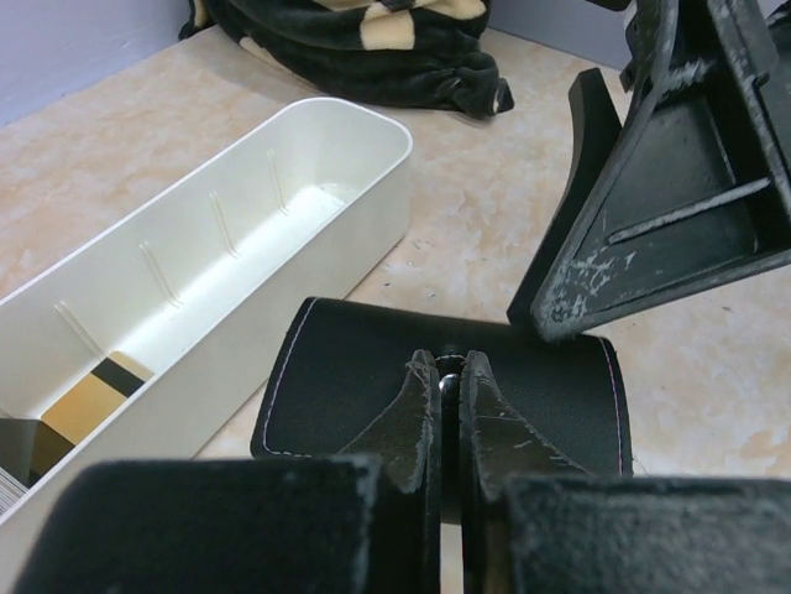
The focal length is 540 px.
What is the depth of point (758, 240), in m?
0.17
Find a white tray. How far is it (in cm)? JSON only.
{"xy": [276, 225], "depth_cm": 41.4}
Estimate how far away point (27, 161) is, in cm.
44.9
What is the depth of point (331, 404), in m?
0.15
